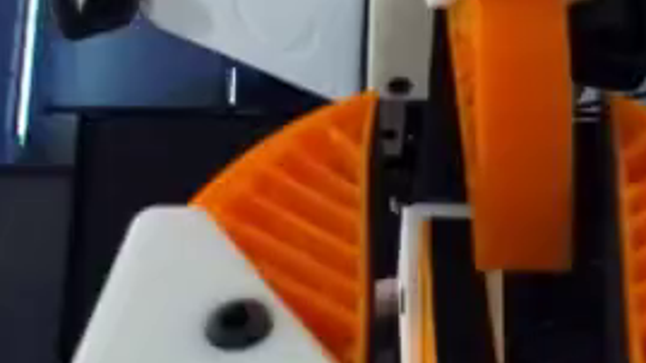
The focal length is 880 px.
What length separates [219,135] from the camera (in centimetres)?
184.7

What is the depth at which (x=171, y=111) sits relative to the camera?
6.172 feet

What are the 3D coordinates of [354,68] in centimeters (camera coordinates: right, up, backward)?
(1.0, 3.7, -28.7)

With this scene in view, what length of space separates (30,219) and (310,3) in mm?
1798

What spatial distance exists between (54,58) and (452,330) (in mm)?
2670

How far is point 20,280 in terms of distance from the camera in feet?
6.381

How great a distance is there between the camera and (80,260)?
6.030 ft

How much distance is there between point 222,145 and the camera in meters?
1.839

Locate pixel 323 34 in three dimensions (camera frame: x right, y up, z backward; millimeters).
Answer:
(0, 48, -288)

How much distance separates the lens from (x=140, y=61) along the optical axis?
2794 mm

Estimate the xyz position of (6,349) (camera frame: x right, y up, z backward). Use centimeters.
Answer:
(-60.9, -32.5, -191.1)

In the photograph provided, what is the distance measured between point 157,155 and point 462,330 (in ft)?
5.358

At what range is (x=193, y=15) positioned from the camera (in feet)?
1.025

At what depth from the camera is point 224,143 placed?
1840mm

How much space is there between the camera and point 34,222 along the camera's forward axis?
1977 mm
